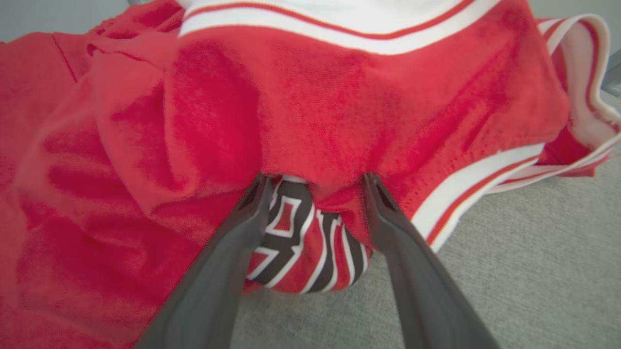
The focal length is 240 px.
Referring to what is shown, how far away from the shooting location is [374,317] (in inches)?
3.68

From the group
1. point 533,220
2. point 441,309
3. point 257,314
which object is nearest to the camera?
point 441,309

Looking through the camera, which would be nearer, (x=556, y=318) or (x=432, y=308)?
(x=432, y=308)

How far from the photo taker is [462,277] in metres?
0.101

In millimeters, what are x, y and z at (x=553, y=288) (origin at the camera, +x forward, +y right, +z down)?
(103, 116, 58)

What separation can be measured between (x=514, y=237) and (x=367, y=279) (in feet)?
0.256

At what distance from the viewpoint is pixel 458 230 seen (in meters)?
0.109

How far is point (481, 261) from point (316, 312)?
0.078m

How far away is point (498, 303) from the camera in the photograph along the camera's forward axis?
99 mm

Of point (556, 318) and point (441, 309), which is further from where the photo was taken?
point (556, 318)

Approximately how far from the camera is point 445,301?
0.060 m

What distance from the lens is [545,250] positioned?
4.32 inches

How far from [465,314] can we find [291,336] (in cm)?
6.3

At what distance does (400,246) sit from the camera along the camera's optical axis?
0.075m

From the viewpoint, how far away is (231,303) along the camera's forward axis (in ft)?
0.221

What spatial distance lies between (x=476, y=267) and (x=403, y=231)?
58 mm

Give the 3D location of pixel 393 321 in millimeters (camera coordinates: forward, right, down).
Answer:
(93, 35, 63)
